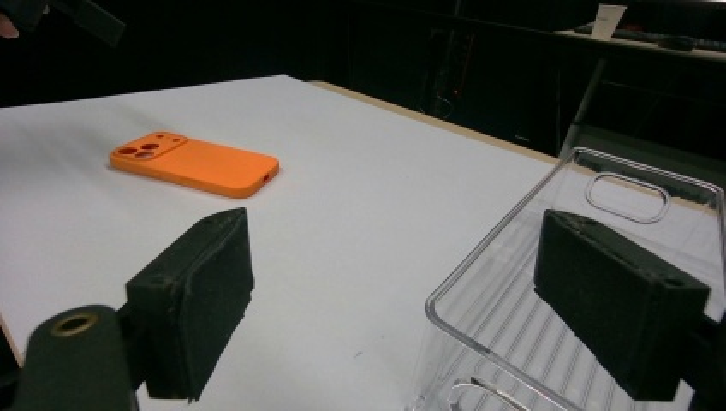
camera proximity point (177,357) vs point (492,235):
point (177,357)
depth reading for point (163,120) (inches):
18
closer to camera (point (468,252) vs point (368,151)):
point (468,252)
point (245,262) depth value (inches):
4
